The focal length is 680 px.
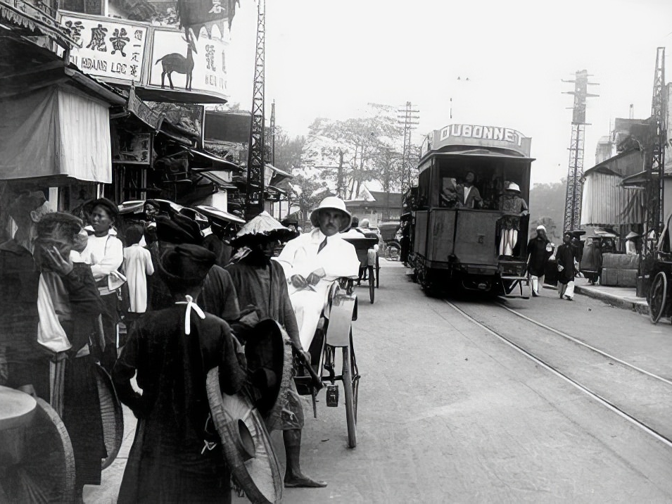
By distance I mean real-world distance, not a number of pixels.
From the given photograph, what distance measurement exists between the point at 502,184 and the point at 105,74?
8928mm

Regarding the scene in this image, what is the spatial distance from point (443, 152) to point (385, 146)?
124ft

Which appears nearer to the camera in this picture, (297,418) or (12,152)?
(297,418)

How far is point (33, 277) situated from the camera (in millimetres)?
3879

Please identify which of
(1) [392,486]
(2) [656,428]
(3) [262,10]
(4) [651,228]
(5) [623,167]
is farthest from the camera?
(5) [623,167]

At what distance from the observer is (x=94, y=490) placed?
446 cm

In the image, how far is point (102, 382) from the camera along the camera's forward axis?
13.1 feet

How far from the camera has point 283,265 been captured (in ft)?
19.2

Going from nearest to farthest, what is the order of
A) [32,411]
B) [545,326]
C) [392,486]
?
[32,411] → [392,486] → [545,326]

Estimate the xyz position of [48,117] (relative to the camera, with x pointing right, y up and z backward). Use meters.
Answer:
(-3.19, 1.49, -7.61)

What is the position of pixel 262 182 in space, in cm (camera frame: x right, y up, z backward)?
(-251, 238, -2349)

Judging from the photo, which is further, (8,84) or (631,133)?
(631,133)

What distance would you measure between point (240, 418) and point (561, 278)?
14955mm

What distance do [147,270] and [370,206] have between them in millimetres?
45594

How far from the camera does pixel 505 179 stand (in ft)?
51.9

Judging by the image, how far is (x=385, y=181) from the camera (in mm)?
53955

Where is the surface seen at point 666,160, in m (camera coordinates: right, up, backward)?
(10.87, 2.99, -22.43)

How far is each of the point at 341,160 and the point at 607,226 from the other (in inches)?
779

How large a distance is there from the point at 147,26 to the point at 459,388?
30.6 feet

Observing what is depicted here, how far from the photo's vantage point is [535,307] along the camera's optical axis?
14820 millimetres

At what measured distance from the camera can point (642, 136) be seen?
21185mm

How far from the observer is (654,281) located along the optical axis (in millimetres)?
12900

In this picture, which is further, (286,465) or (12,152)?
(12,152)
